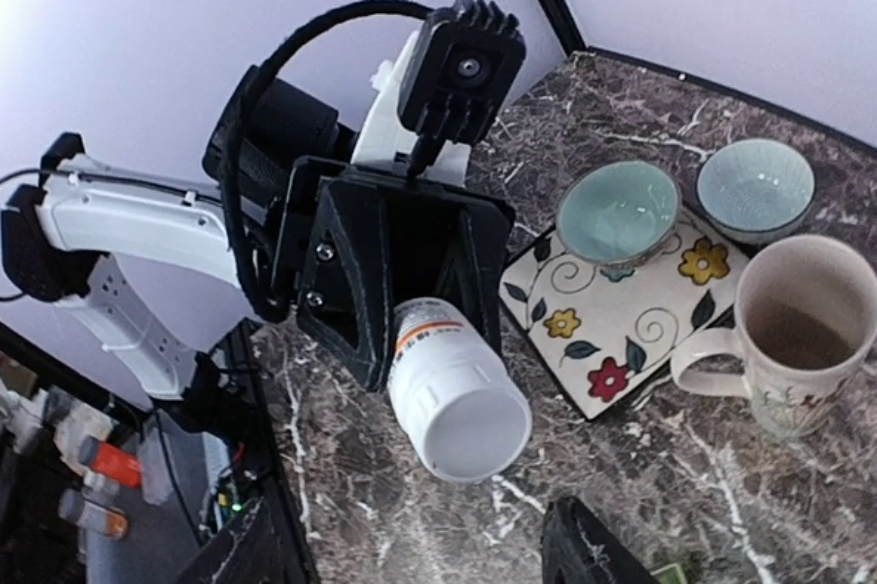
**After the wrist spins the camera half a turn around its viewing axis, where would the mug be relative to the white pill bottle @ (465, 417): right or left?
1. left
2. right**
1. left

**Would the mug need a longer hook than the white pill bottle @ (465, 417) to pull it in to the camera?
1. no
2. yes**
2. yes

**Does a push to the left in the image carry the mug toward or away from the white pill bottle @ (465, 417)?
1. toward
2. away from**
1. toward

**If they were matching objects, which would take up more pixels in this wrist-camera shot, the white pill bottle @ (465, 417) or the mug?
1. the mug
2. the white pill bottle**
2. the white pill bottle

